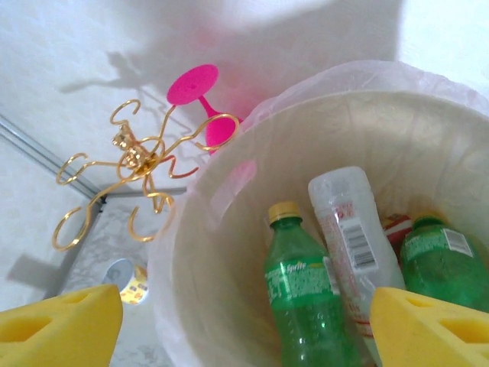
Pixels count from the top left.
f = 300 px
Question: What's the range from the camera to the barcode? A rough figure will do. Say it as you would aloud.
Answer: twenty-six centimetres

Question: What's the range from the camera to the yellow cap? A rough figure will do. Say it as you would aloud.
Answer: twenty-nine centimetres

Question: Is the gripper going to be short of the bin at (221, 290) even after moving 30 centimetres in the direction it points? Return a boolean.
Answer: false

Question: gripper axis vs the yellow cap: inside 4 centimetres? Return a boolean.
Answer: false

